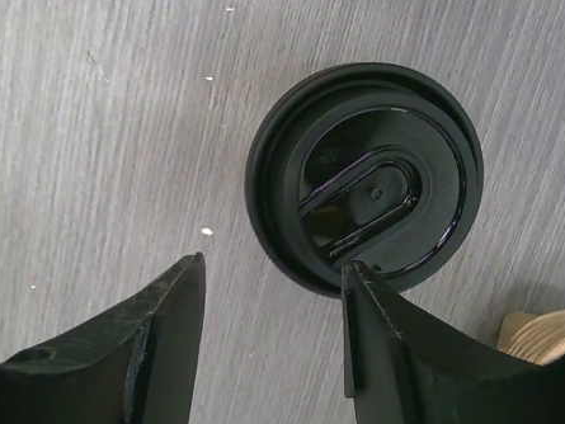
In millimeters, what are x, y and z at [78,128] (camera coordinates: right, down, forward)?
(-102, -42, 247)

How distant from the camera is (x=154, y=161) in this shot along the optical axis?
0.844 feet

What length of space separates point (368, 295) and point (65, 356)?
0.063 metres

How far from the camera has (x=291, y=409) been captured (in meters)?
0.312

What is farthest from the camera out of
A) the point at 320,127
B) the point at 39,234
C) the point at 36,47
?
the point at 39,234

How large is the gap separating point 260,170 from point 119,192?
4.66 inches

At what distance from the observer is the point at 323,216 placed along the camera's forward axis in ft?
0.553

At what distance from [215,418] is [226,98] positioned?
7.57 inches

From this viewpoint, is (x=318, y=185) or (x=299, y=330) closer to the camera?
(x=318, y=185)

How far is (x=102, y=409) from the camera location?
0.211 feet

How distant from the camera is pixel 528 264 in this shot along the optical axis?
0.311m

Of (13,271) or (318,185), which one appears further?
(13,271)

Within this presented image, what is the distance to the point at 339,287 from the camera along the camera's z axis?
17.7 centimetres

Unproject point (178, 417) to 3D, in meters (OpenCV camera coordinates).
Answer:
(-0.023, 0.046, 0.111)

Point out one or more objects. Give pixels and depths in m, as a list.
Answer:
- lid [368,177]: 0.168 m

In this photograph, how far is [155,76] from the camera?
0.808ft

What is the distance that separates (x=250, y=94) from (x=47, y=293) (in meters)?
0.153

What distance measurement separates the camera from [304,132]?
160mm
